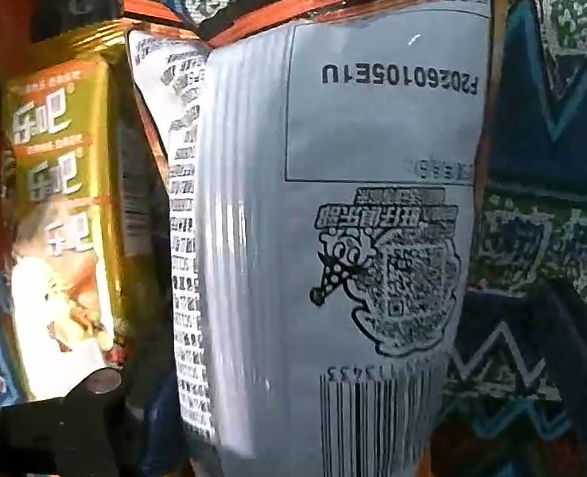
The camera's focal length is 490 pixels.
Prompt: At which pixel can you see a yellow pack, and how far away, in mm?
Response: [64, 203], 114 mm

Prompt: camera to the surface at [553, 428] distance pls
Use mm. Reply in plain English.
Response: Approximately 116 mm.

